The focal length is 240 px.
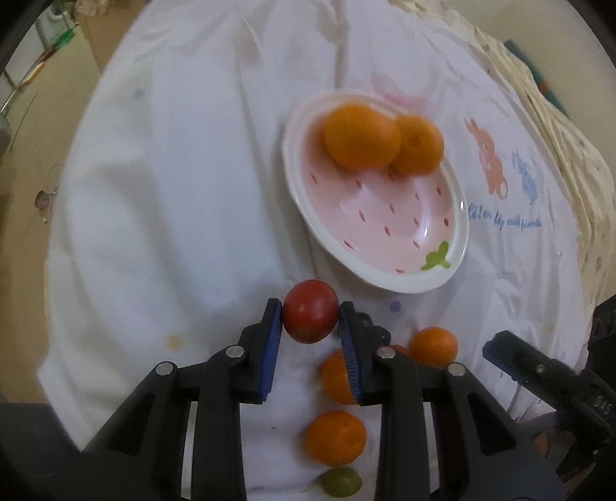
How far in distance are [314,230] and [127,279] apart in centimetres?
12.0

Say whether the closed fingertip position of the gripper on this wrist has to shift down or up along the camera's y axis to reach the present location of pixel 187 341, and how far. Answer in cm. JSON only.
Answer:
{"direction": "down", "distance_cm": 2.2}

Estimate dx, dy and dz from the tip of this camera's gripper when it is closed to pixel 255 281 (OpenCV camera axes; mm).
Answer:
(-34, -13, 18)

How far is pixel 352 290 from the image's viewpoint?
173 millimetres

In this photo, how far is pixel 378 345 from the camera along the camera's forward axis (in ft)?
0.272

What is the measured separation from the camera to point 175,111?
5.17 inches

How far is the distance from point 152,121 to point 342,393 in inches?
8.78

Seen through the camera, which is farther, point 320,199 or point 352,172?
point 352,172

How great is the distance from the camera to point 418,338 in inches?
6.87

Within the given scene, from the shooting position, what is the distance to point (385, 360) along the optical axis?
73mm

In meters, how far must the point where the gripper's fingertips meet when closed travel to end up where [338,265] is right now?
0.052

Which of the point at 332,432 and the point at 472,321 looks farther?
the point at 472,321

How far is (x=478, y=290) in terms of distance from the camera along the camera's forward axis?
206mm

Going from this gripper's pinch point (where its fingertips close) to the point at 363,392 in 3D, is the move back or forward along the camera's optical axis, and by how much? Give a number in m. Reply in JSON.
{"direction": "back", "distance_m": 0.066}

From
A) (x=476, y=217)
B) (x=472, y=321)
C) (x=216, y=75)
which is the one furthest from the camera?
(x=476, y=217)

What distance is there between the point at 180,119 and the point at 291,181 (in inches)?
3.75

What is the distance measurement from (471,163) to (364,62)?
7.68 inches

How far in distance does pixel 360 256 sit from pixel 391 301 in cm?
4.9

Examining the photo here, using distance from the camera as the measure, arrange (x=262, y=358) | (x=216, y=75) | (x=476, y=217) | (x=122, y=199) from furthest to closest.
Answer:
1. (x=476, y=217)
2. (x=216, y=75)
3. (x=122, y=199)
4. (x=262, y=358)

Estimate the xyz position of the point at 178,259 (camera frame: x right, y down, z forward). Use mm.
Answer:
(-77, 7, 125)

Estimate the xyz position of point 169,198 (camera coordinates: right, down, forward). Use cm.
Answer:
(-8.5, -3.0, 12.4)

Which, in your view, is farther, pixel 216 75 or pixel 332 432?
pixel 216 75

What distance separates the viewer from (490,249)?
22.3 centimetres

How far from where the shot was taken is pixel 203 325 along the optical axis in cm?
12.8

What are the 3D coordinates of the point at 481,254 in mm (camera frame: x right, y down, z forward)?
(196, 7, 219)

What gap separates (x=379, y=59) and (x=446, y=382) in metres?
0.371

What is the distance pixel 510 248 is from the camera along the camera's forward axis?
25.7 centimetres
